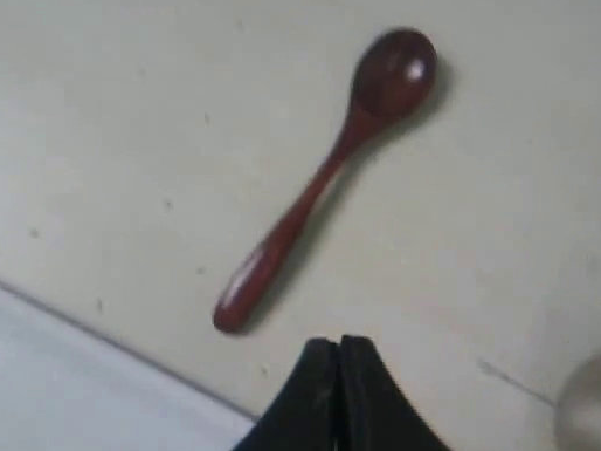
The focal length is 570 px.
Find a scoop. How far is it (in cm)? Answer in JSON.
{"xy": [322, 185], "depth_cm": 29.0}
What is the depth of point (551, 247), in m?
0.30
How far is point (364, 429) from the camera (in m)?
0.08
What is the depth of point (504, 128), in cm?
31.5
